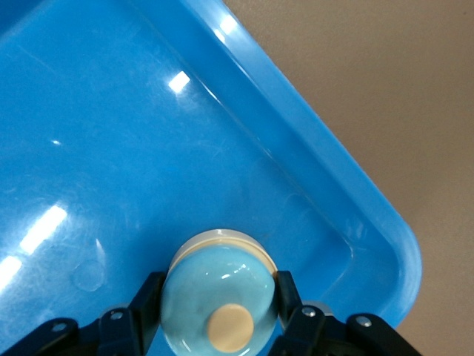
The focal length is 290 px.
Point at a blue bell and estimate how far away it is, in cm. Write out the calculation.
Location: (220, 300)
Edges: (162, 292), (275, 292)
Span in the image = 275 − 162 = 113 px
Physical span ≈ 5.5 cm
Depth = focal length × physical span / span in the image = 290 × 5.5 / 113 = 14.1 cm
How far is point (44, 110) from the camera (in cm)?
13.9
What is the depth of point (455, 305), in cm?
20.0
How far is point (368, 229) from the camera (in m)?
0.151
